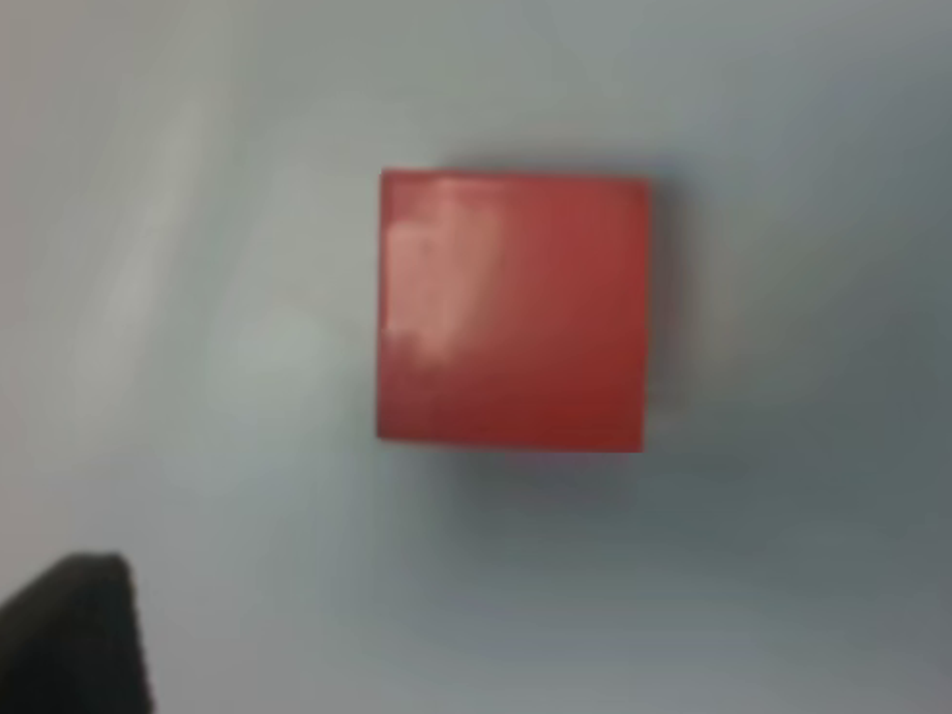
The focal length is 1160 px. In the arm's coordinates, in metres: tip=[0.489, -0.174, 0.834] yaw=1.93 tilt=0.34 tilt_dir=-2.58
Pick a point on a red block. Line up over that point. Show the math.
Red block: pixel (513, 312)
Going straight down, the gripper lands at: (562, 445)
Error right in the image ≈ -0.006 m
Error up in the image ≈ 0.027 m
Image right, in the arm's axes = (cos(yaw), sin(yaw)) = (cos(1.93), sin(1.93)) = (-0.352, 0.936)
Image up, in the arm's axes = (-sin(yaw), cos(yaw)) = (-0.936, -0.352)
Move = error right × image right + error up × image up = -0.006 × (-0.352, 0.936) + 0.027 × (-0.936, -0.352) = (-0.023, -0.015) m
Goal = tip + move = (0.489, -0.174) + (-0.023, -0.015) = (0.466, -0.189) m
Distance to move = √((-0.023)² + (-0.015)²) = 0.027 m
Already lined up (within 0.02 m)? 0.027 ≥ 0.02, so no
